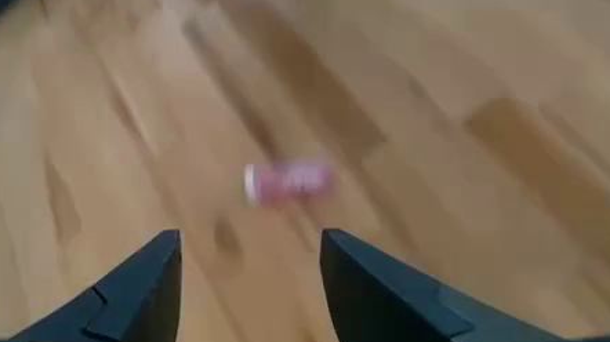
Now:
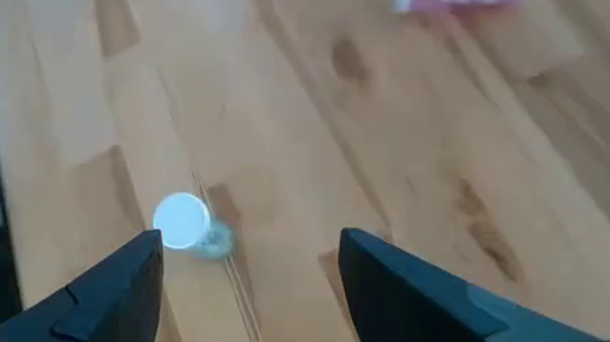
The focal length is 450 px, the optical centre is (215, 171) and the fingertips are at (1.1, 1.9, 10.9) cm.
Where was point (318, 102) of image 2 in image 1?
[206, 274]
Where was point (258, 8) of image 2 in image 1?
[162, 196]
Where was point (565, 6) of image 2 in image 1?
[367, 187]
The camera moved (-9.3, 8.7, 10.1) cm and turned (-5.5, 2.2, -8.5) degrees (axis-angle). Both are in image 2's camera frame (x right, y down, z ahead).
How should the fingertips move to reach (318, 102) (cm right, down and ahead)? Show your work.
Match in image 1: (206, 274)
Lens distortion: small
Corrected for the turn = (206, 274) rotated by (5.5, -2.2, 8.5) degrees = (177, 226)
Parallax in x = 177 - 318 = -141 px
Pixels from centre = 177 - 215 = -38 px
Depth = (focal length · move right - pixels from centre · move ahead) / parallax = (450 · (-9.3) - (-38) · 10.1) / (-141) = (-4185 - (-383.8)) / (-141) = -3801.2 / (-141) = 27.0 cm
Right of the camera = (x - centre x) · depth / focal length = (318 - 215) · 27.0 / 450 = 6.2 cm
Down from the camera = (y - centre y) · depth / focal length = (102 - 171) · 27.0 / 450 = -4.1 cm
Offset = (right, down, depth) - fingertips = (6.2, -4.1, 27.0) - (1.1, 1.9, 10.9) = (5.1, -6.0, 16.1) cm
If I closed now, would that point be between the fingertips? no
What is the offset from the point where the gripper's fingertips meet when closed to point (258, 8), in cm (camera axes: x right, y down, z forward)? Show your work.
Match in image 1: (162, 196)
Lens distortion: small
Corrected for the turn = (162, 196) rotated by (5.5, -2.2, 8.5) degrees = (145, 143)
Parallax in y = 143 - 8 = 135 px
Pixels from centre = 143 - 171 = -28 px
Depth = (focal length · move down - pixels from centre · move ahead) / parallax = (450 · 8.7 - (-28) · 10.1) / 135 = (3915 - (-282.8)) / 135 = 4197.8 / 135 = 31.1 cm
Right of the camera = (x - centre x) · depth / focal length = (258 - 215) · 31.1 / 450 = 3.0 cm
Down from the camera = (y - centre y) · depth / focal length = (8 - 171) · 31.1 / 450 = -11.3 cm
Offset = (right, down, depth) - fingertips = (3.0, -11.3, 31.1) - (1.1, 1.9, 10.9) = (1.9, -13.2, 20.2) cm
If I closed now, would that point be between the fingertips? no
